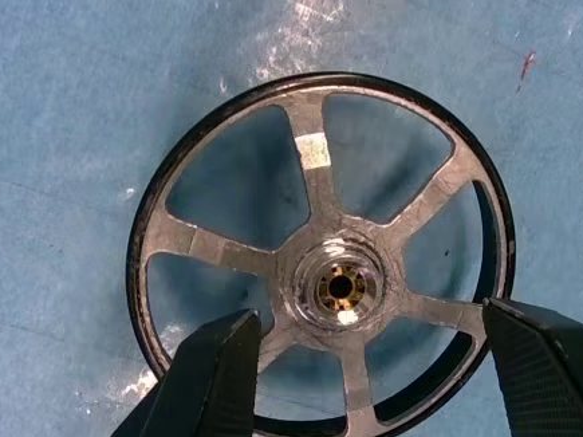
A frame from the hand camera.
Operator: How far back from the lens is the point at (35, 0)?
Robot: 0.121 m or so.
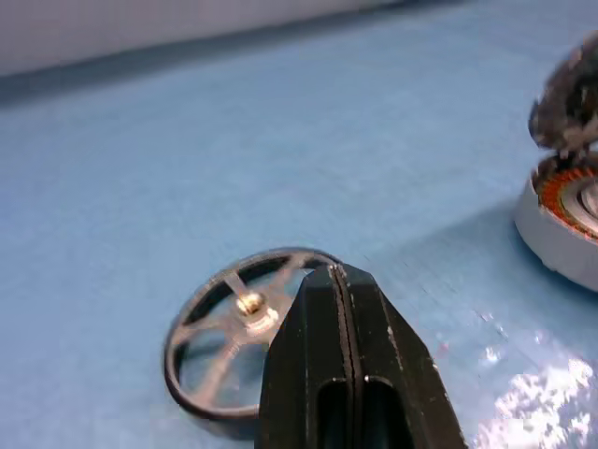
Operator: How far back from the lens is the point at (451, 330)?
Robot: 0.186 m or so.
